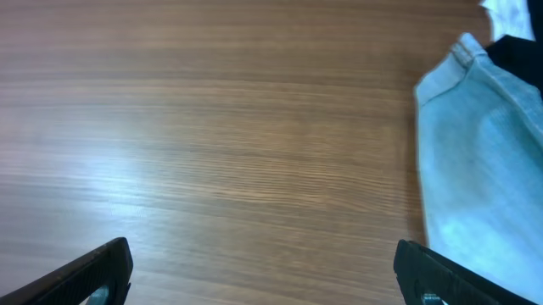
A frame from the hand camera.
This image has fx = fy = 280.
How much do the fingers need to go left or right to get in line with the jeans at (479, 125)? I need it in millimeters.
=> About 182 mm to the right, I think.
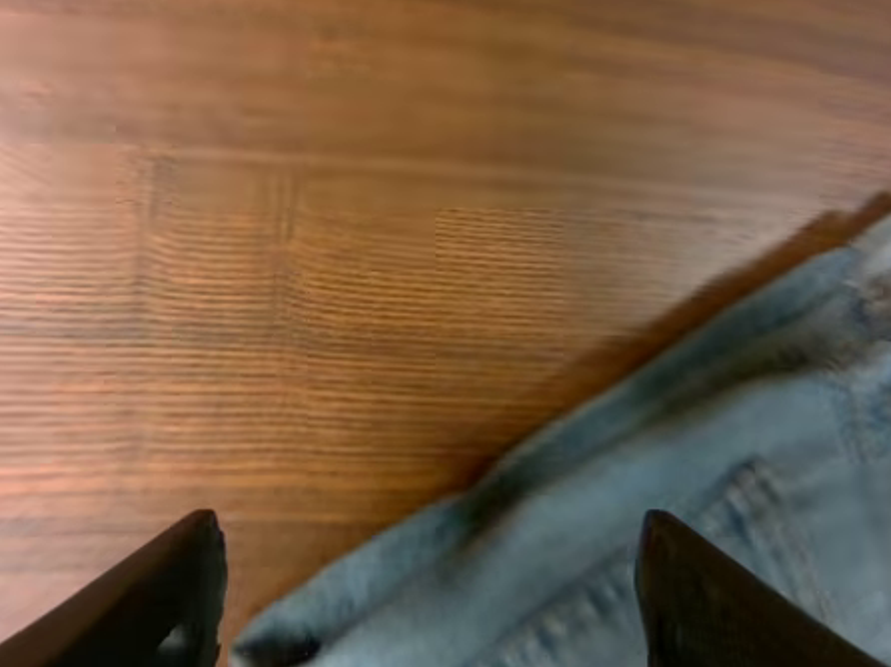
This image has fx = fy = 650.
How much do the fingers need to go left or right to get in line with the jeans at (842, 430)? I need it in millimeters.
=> About 136 mm to the right, I think.
